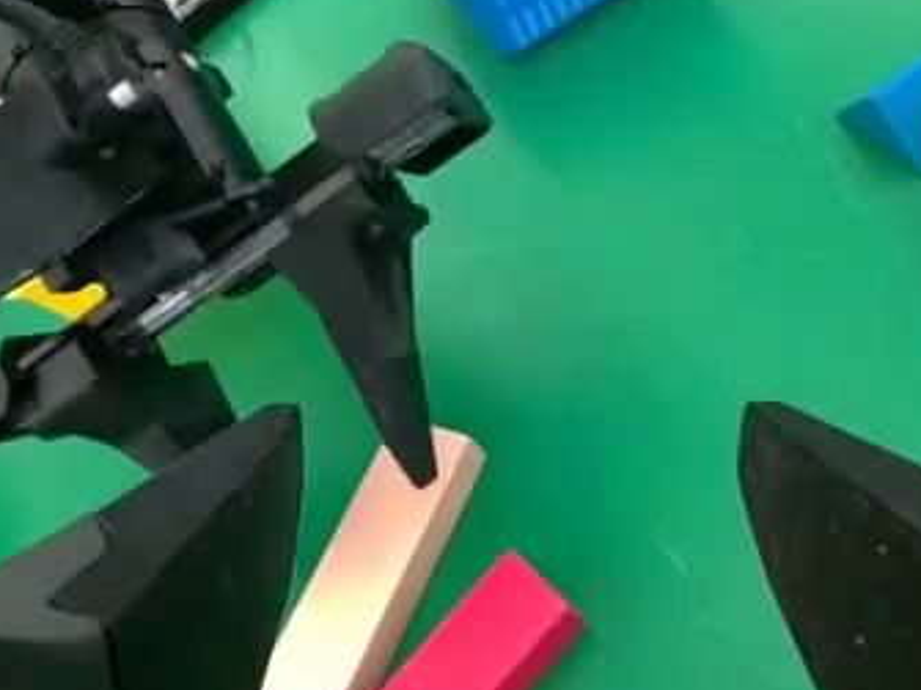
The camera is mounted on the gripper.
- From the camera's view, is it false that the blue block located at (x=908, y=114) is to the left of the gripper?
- yes
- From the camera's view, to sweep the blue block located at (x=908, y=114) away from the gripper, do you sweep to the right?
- yes
